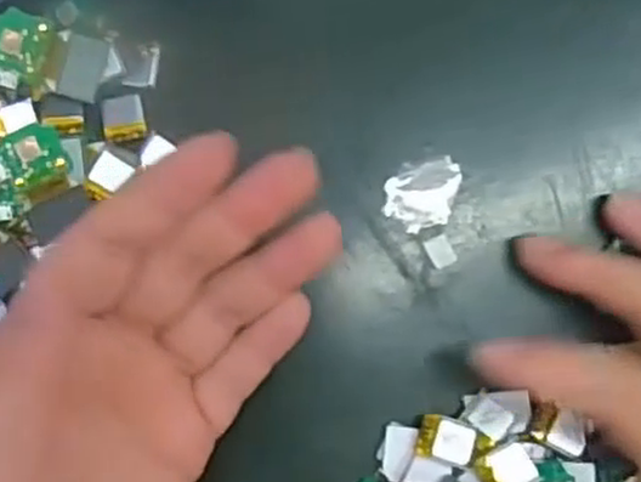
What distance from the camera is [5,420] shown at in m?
0.196

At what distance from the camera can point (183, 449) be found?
0.248 meters

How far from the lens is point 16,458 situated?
0.197 m

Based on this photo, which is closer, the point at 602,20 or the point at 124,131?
the point at 124,131

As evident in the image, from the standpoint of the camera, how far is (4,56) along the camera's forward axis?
0.276m

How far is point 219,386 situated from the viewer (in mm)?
254

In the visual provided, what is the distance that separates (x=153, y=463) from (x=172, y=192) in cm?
7.8

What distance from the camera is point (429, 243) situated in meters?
0.303

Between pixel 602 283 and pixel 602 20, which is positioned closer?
pixel 602 283

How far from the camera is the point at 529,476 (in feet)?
0.928

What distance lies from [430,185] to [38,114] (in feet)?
0.445

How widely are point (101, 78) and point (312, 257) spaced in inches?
4.22

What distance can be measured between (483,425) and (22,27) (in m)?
0.200

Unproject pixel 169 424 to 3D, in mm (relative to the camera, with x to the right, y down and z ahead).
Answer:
(-43, 52, 242)

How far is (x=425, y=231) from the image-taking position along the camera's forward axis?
0.303 metres

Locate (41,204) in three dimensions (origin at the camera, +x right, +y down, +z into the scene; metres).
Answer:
(-0.092, -0.012, 0.278)

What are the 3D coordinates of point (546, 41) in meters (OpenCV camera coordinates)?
(0.078, -0.070, 0.325)

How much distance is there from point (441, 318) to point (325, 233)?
0.256 ft

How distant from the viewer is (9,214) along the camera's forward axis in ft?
0.898

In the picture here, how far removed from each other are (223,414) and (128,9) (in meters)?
0.145
